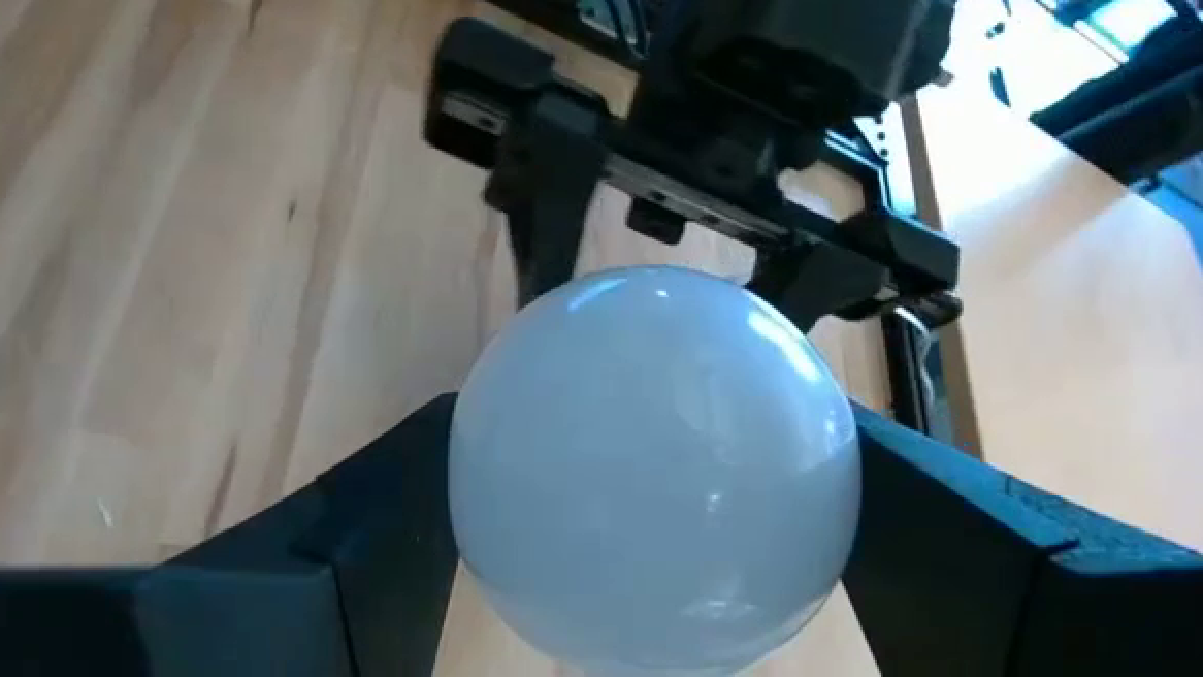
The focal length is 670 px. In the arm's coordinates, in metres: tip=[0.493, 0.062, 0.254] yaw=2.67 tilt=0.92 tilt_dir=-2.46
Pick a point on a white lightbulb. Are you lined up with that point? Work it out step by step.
White lightbulb: at (653, 448)
Spot straight below the gripper: (644, 421)
Offset right in the image ≈ -0.015 m
Offset up in the image ≈ -0.012 m
Image right, in the arm's axes = (cos(yaw), sin(yaw)) = (cos(2.67), sin(2.67)) = (-0.891, 0.454)
Image up, in the arm's axes = (-sin(yaw), cos(yaw)) = (-0.454, -0.891)
Move = offset right × image right + offset up × image up = -0.015 × (-0.891, 0.454) + (-0.012) × (-0.454, -0.891) = (0.019, 0.004) m
Goal = tip + move = (0.493, 0.062) + (0.019, 0.004) = (0.512, 0.066) m
Length of the move = √(0.019² + 0.004²) = 0.019 m
Lined up (within 0.02 m)? 0.019 < 0.02, so yes
